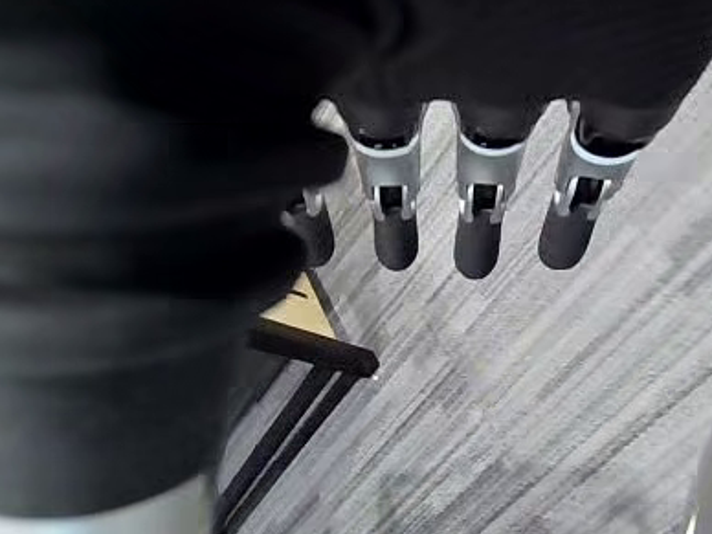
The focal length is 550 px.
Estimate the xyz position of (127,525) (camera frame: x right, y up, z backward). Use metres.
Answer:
(-0.030, -0.034, -0.071)

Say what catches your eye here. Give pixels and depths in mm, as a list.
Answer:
- floor (679, 254): 656 mm

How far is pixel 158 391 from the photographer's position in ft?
0.209

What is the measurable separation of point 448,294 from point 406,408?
0.679 feet

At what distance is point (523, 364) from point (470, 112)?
707 millimetres

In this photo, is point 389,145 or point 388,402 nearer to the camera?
point 389,145

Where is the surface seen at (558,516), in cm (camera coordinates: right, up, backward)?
(26.0, -31.8, -65.7)

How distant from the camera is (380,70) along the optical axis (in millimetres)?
75

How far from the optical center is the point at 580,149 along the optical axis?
12.5 cm

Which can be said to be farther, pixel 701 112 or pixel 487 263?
pixel 701 112

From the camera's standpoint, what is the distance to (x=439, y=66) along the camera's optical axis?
76 mm

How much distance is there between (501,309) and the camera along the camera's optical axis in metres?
0.830

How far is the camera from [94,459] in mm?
65

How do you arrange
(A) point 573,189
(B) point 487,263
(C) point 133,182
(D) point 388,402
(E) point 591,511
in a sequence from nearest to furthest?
1. (C) point 133,182
2. (A) point 573,189
3. (B) point 487,263
4. (E) point 591,511
5. (D) point 388,402

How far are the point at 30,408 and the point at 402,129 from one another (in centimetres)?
9.7

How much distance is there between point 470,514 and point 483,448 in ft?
0.322

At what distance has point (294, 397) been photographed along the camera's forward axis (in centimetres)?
110.4

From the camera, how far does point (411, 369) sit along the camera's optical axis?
934 millimetres
